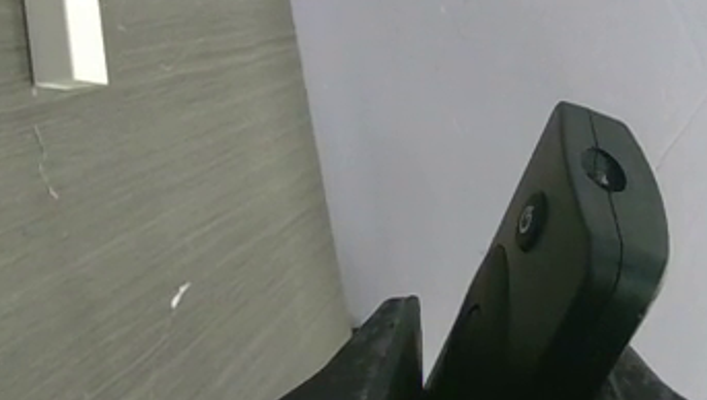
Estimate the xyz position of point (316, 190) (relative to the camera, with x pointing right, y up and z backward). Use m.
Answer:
(-0.030, 0.009, -0.832)

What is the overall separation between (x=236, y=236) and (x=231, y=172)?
0.047 meters

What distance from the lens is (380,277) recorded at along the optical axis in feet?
2.894

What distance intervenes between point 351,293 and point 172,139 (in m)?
0.336

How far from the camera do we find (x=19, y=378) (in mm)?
449

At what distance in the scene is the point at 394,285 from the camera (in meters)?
0.881

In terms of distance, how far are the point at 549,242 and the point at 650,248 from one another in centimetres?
1.3

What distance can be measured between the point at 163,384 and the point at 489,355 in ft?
1.553

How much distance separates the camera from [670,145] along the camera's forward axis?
784 millimetres

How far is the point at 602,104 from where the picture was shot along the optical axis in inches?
31.17

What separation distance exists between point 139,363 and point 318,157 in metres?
0.368

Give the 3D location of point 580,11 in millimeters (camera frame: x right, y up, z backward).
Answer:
(204, 170, -779)

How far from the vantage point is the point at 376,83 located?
0.839 meters

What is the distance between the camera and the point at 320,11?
32.88 inches

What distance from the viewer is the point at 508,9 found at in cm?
79.4

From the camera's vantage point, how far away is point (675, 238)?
2.632ft

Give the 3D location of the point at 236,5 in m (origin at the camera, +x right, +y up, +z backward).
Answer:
(-0.087, 0.150, -0.712)

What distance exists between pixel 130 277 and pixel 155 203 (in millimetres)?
55
